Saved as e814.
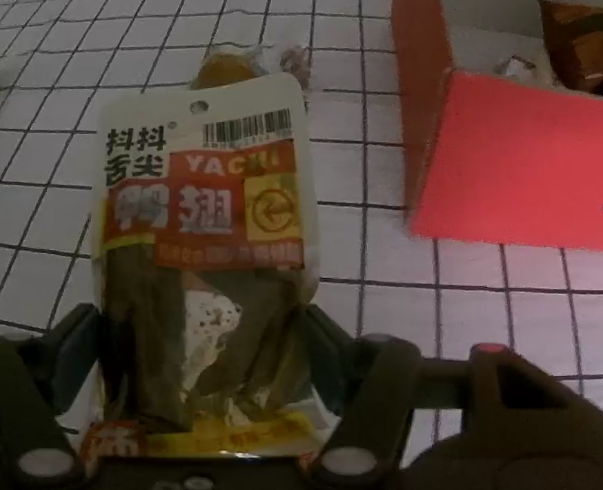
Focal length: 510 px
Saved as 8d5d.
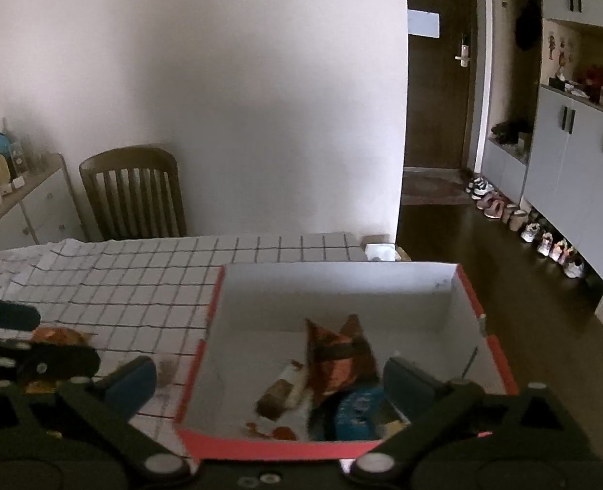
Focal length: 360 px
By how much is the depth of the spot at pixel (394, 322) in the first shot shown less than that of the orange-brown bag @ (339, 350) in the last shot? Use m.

0.094

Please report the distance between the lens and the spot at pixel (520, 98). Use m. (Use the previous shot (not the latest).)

0.180

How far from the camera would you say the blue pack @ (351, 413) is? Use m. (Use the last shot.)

0.303

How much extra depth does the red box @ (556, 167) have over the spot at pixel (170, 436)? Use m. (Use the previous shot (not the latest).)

0.093

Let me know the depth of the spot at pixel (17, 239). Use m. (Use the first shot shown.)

0.267

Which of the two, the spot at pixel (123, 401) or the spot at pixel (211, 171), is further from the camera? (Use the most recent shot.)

spot at pixel (211, 171)

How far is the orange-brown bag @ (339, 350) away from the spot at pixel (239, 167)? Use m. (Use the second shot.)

1.016

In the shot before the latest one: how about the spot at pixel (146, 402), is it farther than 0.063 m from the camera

yes

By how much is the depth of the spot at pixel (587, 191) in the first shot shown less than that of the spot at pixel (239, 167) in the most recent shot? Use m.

1.025

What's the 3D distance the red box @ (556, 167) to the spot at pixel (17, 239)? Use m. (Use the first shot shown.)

0.288

